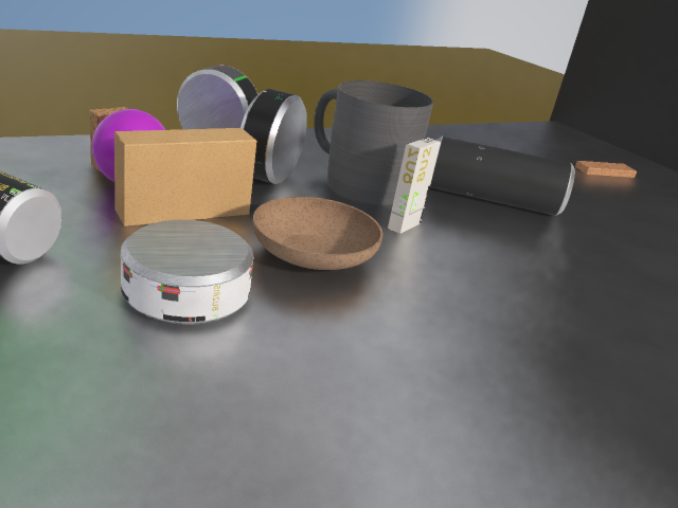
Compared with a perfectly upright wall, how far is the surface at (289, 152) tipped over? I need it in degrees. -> 0
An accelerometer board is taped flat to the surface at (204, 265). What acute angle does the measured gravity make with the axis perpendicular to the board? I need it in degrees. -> 0
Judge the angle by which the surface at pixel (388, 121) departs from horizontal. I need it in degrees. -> 90
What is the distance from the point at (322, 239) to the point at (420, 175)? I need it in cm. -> 10
